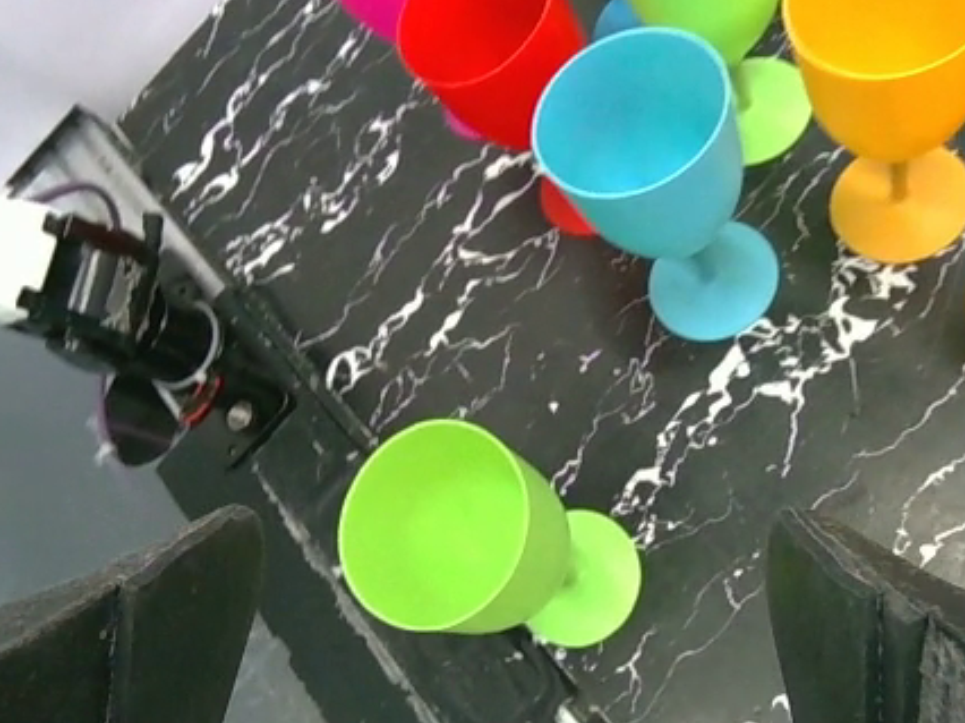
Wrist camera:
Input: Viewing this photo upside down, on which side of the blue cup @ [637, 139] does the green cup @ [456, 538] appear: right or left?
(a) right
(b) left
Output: (a)
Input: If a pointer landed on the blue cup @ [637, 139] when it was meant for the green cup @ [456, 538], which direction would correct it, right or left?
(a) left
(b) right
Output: (a)
